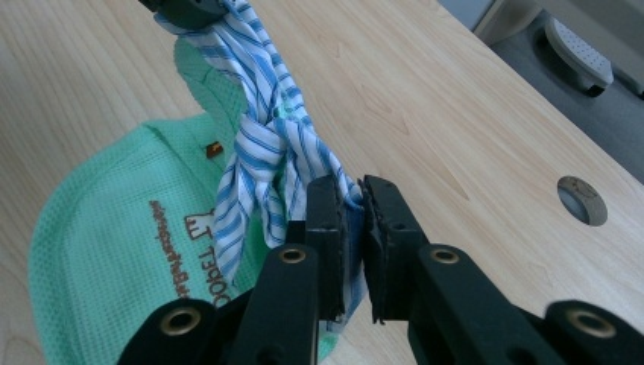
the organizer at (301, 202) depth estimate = not in this picture
